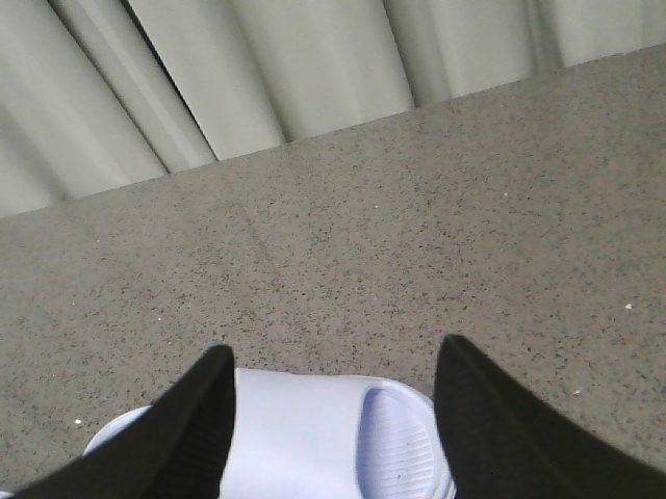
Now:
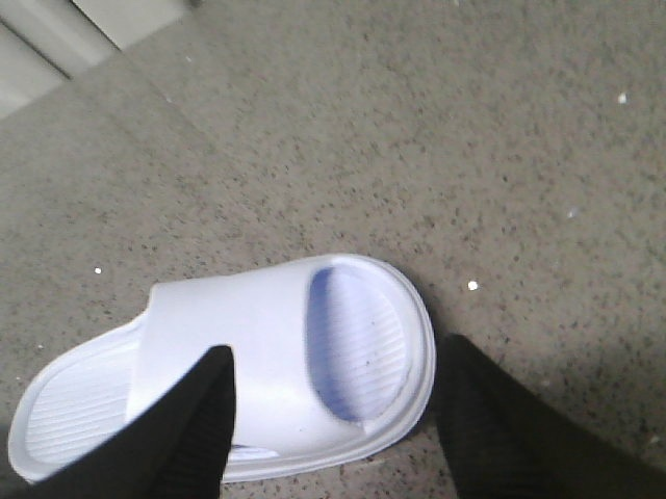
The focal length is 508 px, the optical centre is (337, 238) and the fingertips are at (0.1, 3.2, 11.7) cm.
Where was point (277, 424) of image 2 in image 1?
out of view
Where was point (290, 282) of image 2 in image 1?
[348, 393]
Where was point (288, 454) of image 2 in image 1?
out of view
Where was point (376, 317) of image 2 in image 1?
[411, 439]
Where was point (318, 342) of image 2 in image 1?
[361, 449]
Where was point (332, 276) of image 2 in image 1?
[379, 396]
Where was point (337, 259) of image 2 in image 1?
[387, 383]
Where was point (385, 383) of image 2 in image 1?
[412, 495]
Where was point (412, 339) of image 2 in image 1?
[441, 463]
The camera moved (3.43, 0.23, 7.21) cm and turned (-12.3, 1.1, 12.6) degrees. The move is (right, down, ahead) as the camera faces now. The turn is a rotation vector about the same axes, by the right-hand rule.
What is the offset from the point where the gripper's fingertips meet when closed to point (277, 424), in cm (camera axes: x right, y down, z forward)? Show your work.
Match in image 1: out of view, so can't triangulate
Estimated depth ≈ 20.0 cm
Right of the camera = (x - centre x) * depth / focal length = (277 - 337) * 20.0 / 508 = -2.4 cm
Down from the camera = (y - centre y) * depth / focal length = (424 - 238) * 20.0 / 508 = 7.3 cm
Offset = (right, down, depth) - fingertips = (-2.4, 7.3, 20.0) - (0.1, 3.2, 11.7) = (-2.5, 4.1, 8.3) cm
Would closing now pinch that exact spot? no
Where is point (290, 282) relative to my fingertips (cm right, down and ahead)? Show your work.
Match in image 1: (348, 393)
Lens distortion: small
With the camera's turn undone = (348, 393) rotated by (12.3, -1.1, -12.6) degrees = (359, 275)
Disparity in x = 359 - 290 = 69 px
Pixels from centre = 359 - 337 = 22 px
Depth = (focal length * move right - pixels from centre * move ahead) / disparity = (508 * 3.43 - 22 * 7.21) / 69 = (1742.44 - 158.62) / 69 = 1583.82 / 69 = 23.0 cm
Right of the camera = (x - centre x) * depth / focal length = (290 - 337) * 23.0 / 508 = -2.1 cm
Down from the camera = (y - centre y) * depth / focal length = (282 - 238) * 23.0 / 508 = 2.0 cm
Offset = (right, down, depth) - fingertips = (-2.1, 2.0, 23.0) - (0.1, 3.2, 11.7) = (-2.2, -1.2, 11.3) cm
Would closing now pinch that exact spot? no
